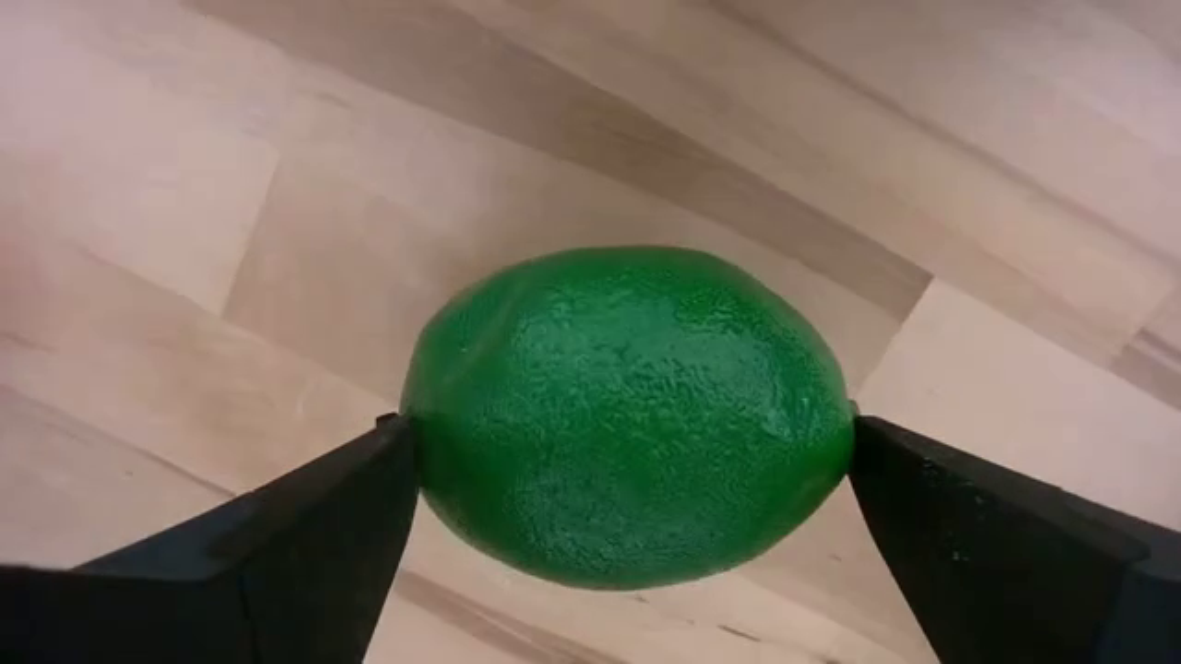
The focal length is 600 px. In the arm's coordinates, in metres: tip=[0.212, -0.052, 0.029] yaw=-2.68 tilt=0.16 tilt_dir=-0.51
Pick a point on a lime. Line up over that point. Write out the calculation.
Lime: pixel (628, 415)
Spot straight below the gripper: (643, 437)
Offset right in the image ≈ -0.002 m
Offset up in the image ≈ 0.010 m
Image right, in the arm's axes = (cos(yaw), sin(yaw)) = (cos(-2.68), sin(-2.68)) = (-0.895, -0.445)
Image up, in the arm's axes = (-sin(yaw), cos(yaw)) = (0.445, -0.895)
Move = offset right × image right + offset up × image up = -0.002 × (-0.895, -0.445) + 0.010 × (0.445, -0.895) = (0.006, -0.008) m
New position = tip + move = (0.212, -0.052) + (0.006, -0.008) = (0.218, -0.060) m
Length of the move = √(0.006² + (-0.008)²) = 0.010 m
Lined up already (within 0.02 m)? 0.010 < 0.02, so yes
